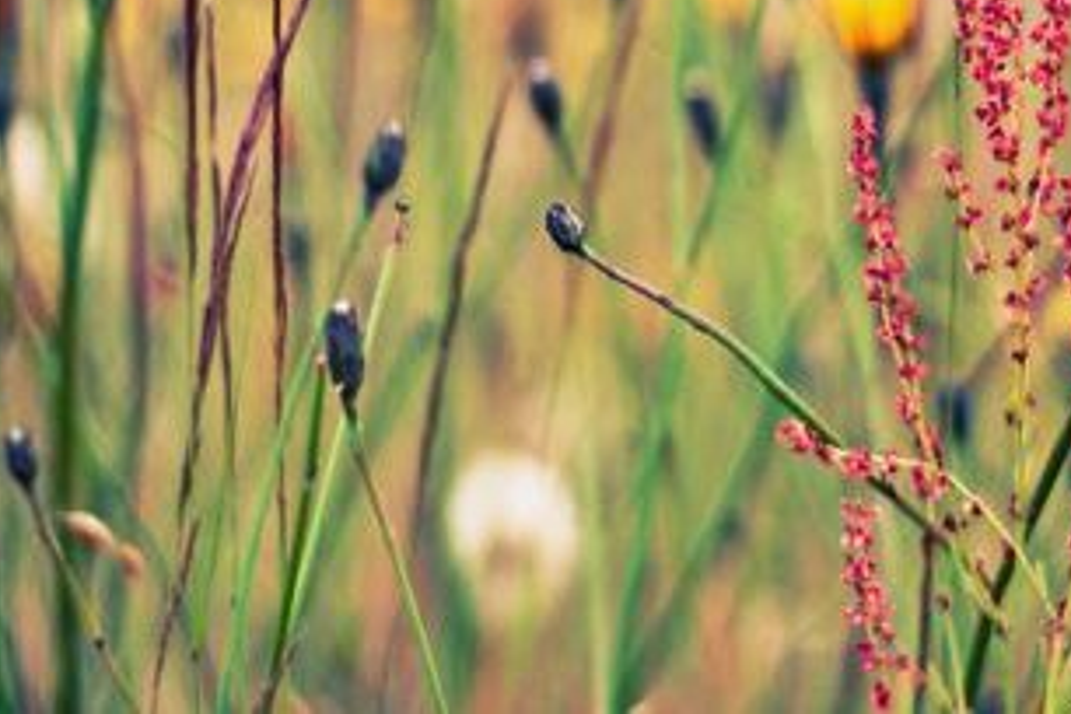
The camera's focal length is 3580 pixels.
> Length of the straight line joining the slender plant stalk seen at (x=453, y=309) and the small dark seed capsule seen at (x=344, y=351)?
about 1.7 inches
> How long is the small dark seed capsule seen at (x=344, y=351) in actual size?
about 0.5 inches
